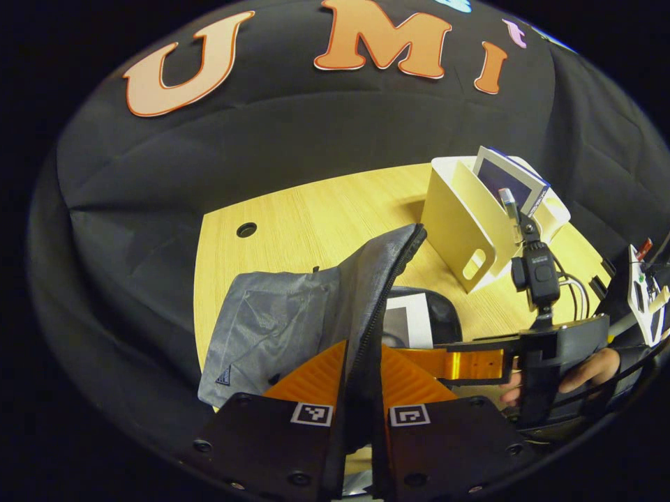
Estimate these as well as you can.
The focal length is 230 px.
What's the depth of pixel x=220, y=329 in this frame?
33.5 cm.

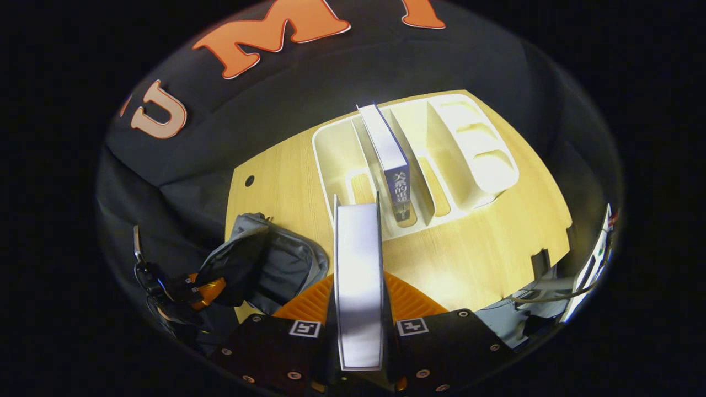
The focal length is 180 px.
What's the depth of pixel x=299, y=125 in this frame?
58.6 cm.

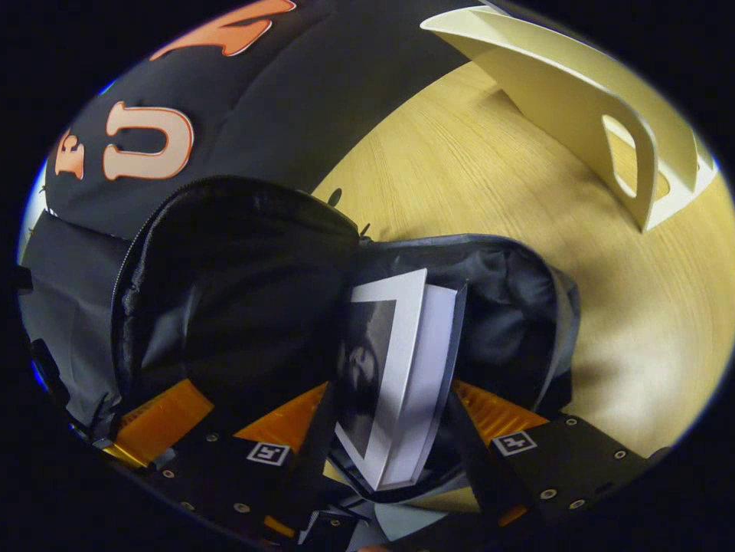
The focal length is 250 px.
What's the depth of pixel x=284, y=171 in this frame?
56.3 cm.

